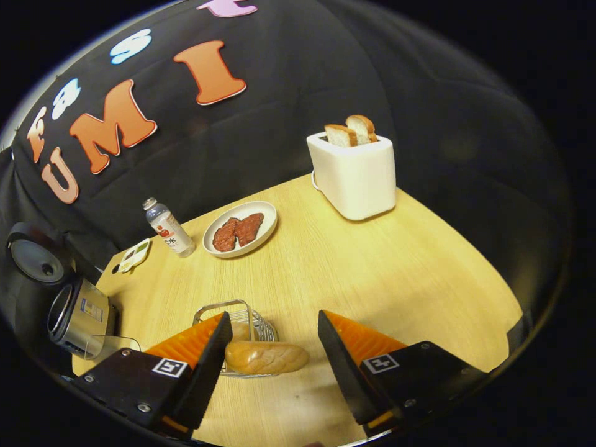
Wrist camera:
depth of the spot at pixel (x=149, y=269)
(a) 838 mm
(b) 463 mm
(b) 463 mm
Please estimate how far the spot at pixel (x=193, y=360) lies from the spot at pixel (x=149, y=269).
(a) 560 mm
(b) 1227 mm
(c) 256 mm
(a) 560 mm
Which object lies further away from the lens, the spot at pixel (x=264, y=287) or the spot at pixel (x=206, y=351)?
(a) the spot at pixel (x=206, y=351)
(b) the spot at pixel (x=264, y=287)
(b) the spot at pixel (x=264, y=287)
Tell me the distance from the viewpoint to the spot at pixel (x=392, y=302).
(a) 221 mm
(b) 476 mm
(a) 221 mm
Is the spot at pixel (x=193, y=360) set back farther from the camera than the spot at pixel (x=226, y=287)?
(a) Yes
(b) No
(b) No
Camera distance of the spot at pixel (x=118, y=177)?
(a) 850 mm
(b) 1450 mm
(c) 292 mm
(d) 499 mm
(d) 499 mm
